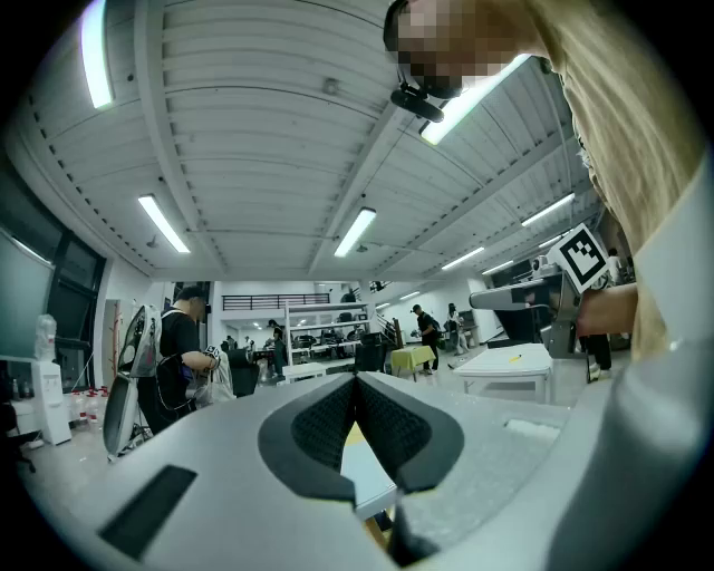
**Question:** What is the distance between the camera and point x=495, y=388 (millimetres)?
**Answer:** Roughly 885 mm.

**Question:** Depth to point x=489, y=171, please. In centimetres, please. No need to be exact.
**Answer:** About 171 cm from the camera.

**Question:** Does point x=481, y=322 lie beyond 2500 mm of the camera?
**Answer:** yes

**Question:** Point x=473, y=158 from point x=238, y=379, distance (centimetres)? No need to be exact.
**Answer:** About 356 cm, straight-line.

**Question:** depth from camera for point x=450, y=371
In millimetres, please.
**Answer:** Close to 2959 mm.

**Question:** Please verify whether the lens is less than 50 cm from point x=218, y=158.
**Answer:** no

